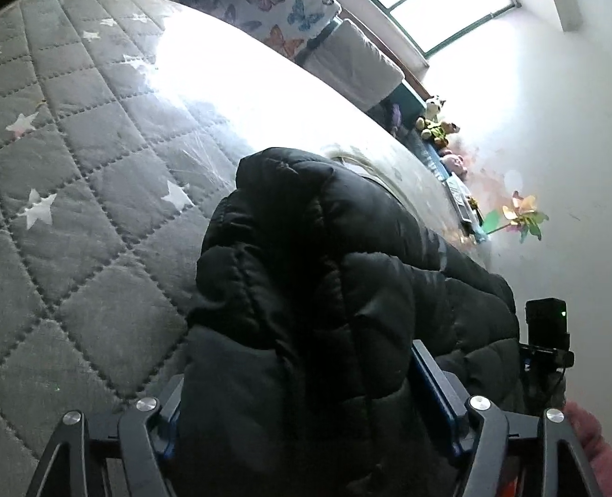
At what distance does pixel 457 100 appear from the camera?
7.057 ft

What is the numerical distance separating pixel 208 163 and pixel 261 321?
156mm

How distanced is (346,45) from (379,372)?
1.904 meters

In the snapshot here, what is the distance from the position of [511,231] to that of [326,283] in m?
2.004

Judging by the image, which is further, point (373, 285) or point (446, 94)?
point (446, 94)

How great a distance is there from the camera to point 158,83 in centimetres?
20.1

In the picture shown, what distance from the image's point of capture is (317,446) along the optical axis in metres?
0.071

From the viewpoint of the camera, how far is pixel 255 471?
0.060m

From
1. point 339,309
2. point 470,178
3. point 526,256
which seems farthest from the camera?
point 470,178

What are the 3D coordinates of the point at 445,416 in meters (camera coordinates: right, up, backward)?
(0.040, -0.047, -0.063)

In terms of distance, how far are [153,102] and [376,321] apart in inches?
9.03

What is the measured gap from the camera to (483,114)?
6.345ft

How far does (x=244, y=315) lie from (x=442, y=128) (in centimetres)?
267.8

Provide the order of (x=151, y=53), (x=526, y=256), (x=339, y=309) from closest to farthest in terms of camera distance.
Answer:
(x=339, y=309)
(x=151, y=53)
(x=526, y=256)

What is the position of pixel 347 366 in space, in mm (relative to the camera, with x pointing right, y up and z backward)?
(13, -35, -80)

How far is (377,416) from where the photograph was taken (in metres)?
0.073

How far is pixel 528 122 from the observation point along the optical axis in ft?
5.244

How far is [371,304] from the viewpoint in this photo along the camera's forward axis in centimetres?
8.8

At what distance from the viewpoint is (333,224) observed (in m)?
0.097

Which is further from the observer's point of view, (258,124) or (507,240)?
(507,240)

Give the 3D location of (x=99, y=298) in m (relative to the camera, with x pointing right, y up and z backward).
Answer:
(-0.100, -0.022, -0.110)

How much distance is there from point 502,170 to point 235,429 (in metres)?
2.357

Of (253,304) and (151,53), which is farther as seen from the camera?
(151,53)
